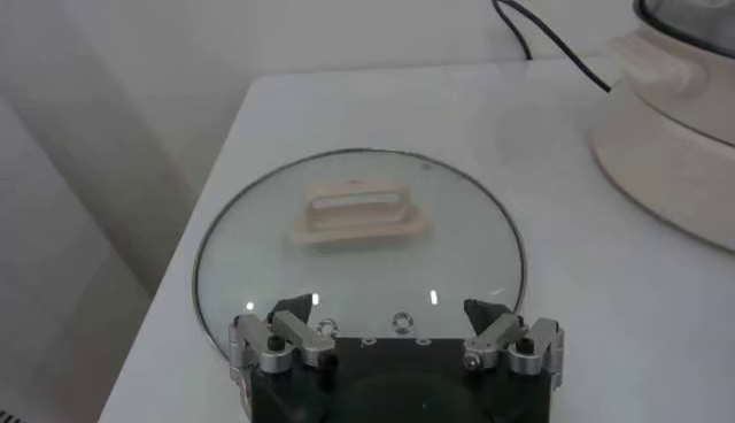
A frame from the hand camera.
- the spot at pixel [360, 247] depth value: 32 cm
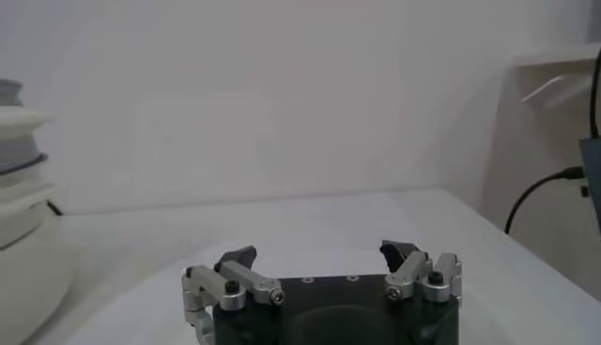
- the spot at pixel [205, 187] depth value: 58 cm
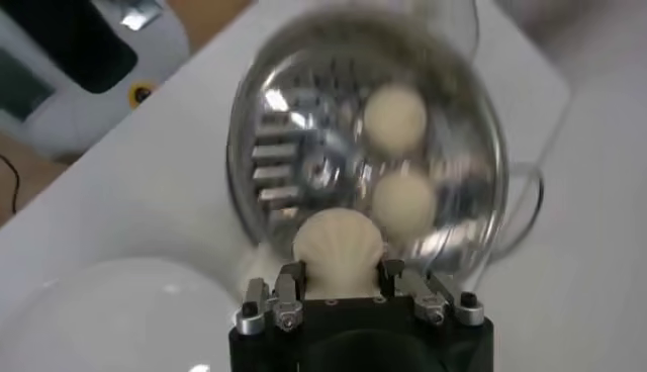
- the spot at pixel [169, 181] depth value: 46 cm
